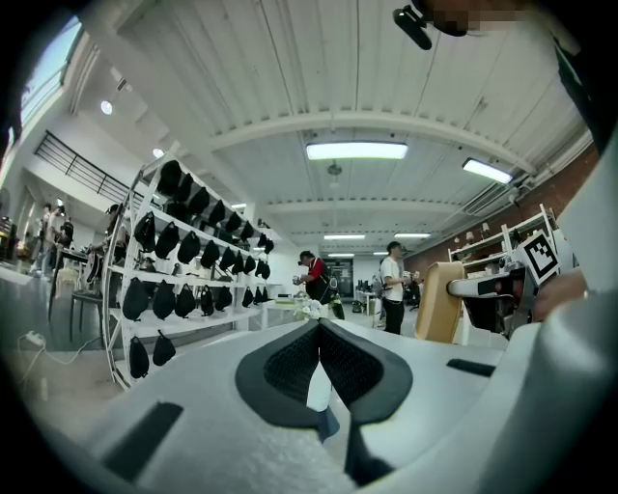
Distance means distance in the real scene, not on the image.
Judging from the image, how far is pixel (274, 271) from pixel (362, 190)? 422 centimeters
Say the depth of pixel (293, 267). 545 centimeters, roughly.
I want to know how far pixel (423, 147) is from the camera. 153 centimeters from the camera.
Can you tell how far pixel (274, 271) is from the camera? I'd say 547 centimeters.
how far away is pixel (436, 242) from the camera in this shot Around 457 centimeters.
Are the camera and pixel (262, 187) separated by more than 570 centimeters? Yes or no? no
